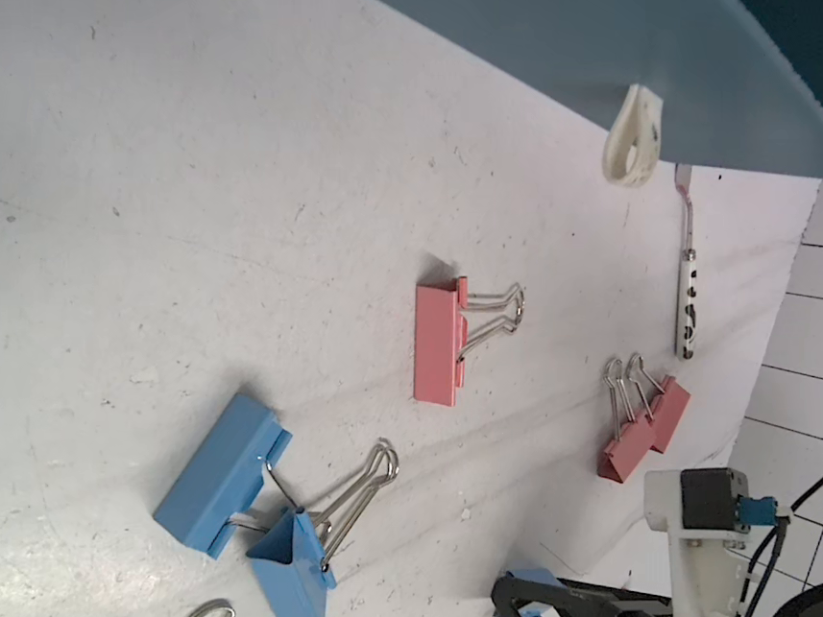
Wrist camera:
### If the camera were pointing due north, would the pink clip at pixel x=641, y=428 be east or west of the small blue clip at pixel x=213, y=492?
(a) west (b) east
b

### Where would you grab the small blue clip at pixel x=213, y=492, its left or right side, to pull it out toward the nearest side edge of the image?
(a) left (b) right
a

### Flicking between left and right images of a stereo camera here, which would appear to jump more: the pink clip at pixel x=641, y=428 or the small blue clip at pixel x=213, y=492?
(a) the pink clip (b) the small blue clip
b

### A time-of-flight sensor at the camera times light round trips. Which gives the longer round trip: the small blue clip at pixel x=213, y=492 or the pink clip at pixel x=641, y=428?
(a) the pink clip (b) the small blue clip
a

